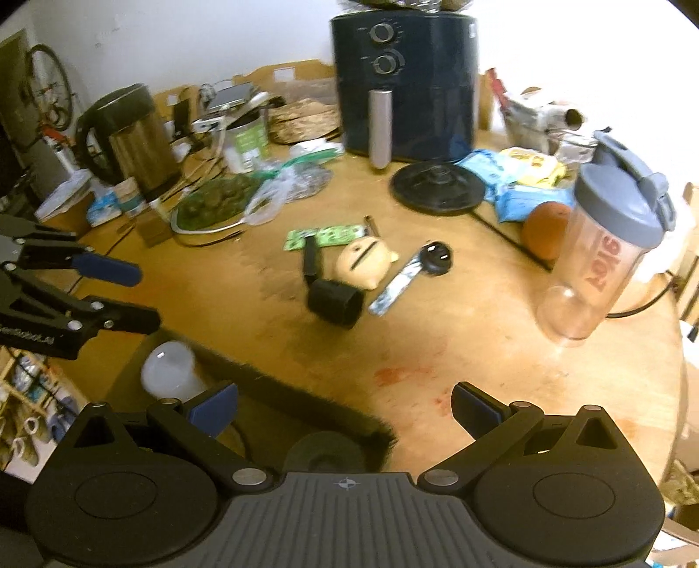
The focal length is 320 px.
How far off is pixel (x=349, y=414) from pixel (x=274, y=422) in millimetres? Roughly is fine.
97 mm.

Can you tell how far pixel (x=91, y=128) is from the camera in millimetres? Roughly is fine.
444 mm.

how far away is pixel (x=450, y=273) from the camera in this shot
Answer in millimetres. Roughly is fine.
369 mm.

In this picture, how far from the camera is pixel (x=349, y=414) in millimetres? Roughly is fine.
209 mm.

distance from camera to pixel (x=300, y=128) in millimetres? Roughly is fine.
680 mm.

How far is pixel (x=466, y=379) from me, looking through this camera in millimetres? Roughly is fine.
284 mm.

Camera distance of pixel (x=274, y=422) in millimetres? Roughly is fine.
273 mm.

